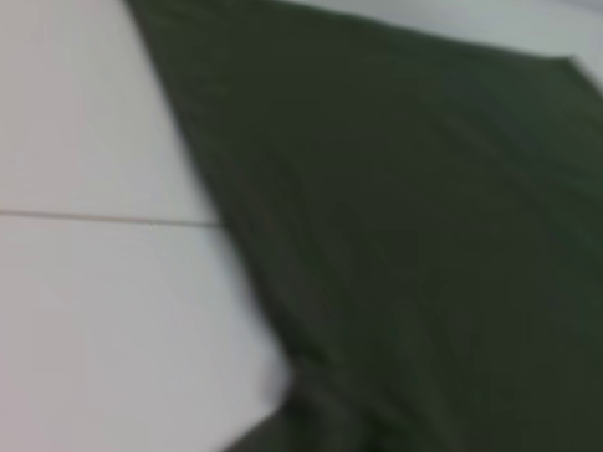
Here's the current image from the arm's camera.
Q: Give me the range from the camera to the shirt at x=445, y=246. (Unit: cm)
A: approx. 43.8 centimeters
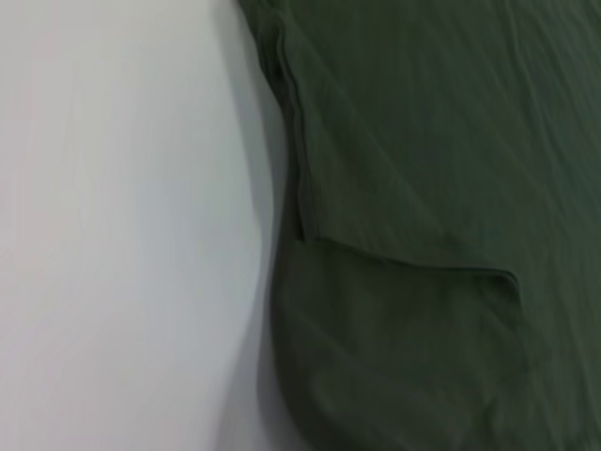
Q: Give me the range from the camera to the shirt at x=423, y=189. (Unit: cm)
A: approx. 28.1 centimeters
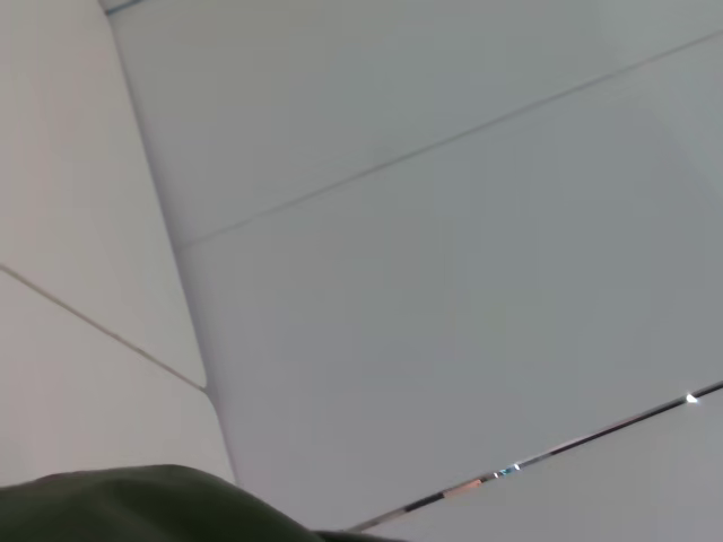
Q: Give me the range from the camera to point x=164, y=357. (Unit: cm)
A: approx. 62.2 centimeters
